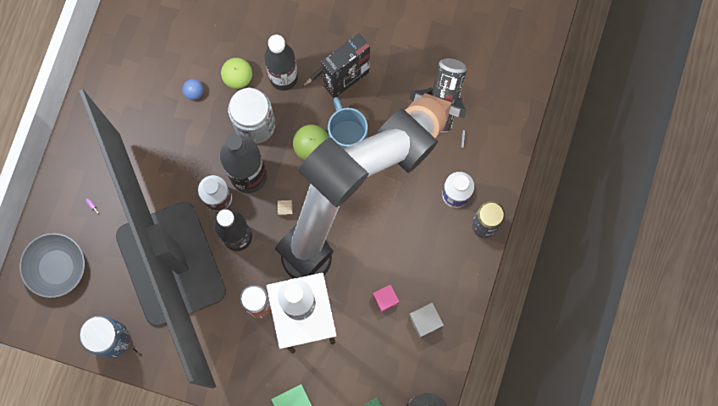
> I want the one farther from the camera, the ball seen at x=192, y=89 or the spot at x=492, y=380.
spot at x=492, y=380
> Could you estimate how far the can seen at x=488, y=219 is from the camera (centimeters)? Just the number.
234
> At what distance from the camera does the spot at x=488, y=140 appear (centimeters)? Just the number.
251
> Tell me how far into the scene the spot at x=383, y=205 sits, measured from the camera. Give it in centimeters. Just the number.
248
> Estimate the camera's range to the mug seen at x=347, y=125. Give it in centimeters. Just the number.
251
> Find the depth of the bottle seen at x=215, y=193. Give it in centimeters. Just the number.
237
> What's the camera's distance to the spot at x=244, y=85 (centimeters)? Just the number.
250
